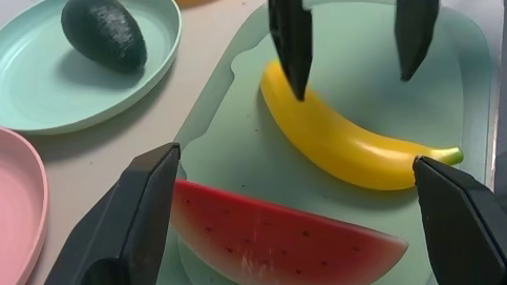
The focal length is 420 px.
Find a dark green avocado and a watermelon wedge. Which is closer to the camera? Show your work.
Dark green avocado: pixel (98, 25), depth ≈ 32.7 cm
Watermelon wedge: pixel (277, 250), depth ≈ 19.2 cm
Depths: 19.2 < 32.7
Closer: watermelon wedge
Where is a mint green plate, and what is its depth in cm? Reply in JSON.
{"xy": [33, 85], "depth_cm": 35.8}
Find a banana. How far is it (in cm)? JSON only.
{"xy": [371, 161], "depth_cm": 23.7}
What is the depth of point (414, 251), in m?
0.224
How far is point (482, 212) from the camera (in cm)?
9.1
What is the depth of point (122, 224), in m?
0.086
